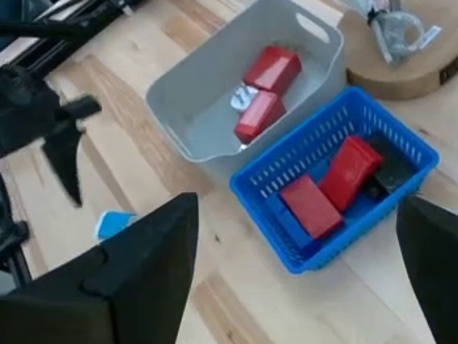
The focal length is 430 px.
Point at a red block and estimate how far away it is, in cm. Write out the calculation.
Pixel: (306, 202)
Opposite edges: (293, 183), (330, 232)
Span in pixels = sqrt((330 - 293)**2 + (232 - 183)**2) = 61 px
True span ~ 6.1 cm
Depth = focal length * true span / span in pixels = 430 * 6.1 / 61 = 43.0 cm
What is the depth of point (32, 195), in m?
0.57
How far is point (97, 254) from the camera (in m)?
0.07
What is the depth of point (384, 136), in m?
0.40
